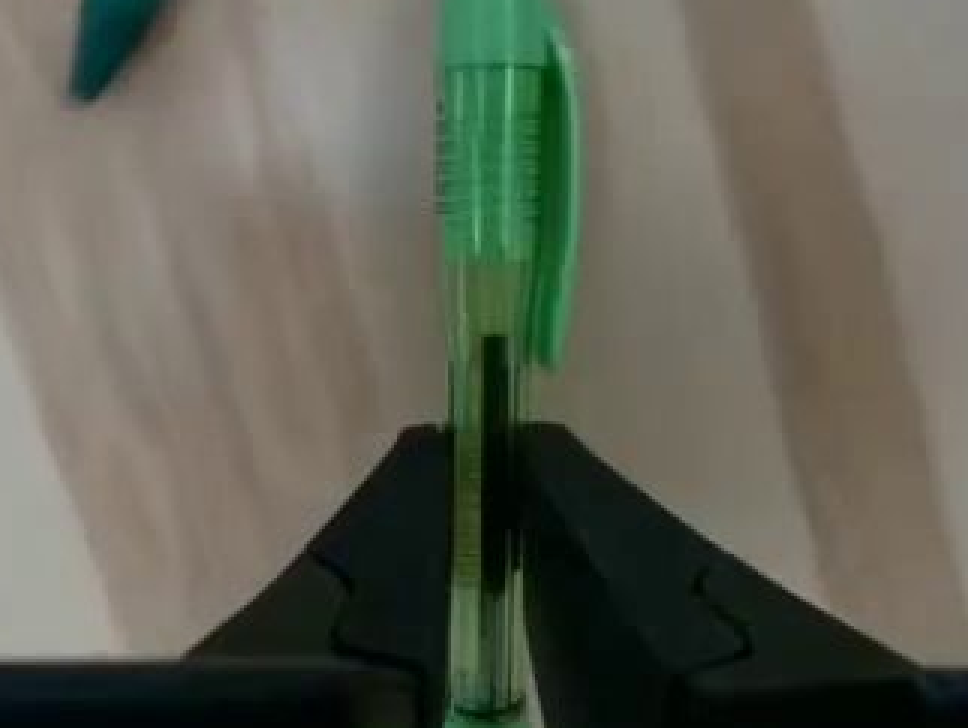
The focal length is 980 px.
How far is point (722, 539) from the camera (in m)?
0.11
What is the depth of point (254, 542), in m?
0.13
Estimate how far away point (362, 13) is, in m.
0.11
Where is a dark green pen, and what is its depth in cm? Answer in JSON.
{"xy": [127, 19], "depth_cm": 11.0}
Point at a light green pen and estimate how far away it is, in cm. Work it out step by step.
Location: (506, 91)
Opposite edges: (446, 299), (569, 299)
Span in pixels = 569 - 446 = 123 px
Actual span ≈ 1.3 cm
Depth = focal length * actual span / span in pixels = 980 * 1.3 / 123 = 10.4 cm
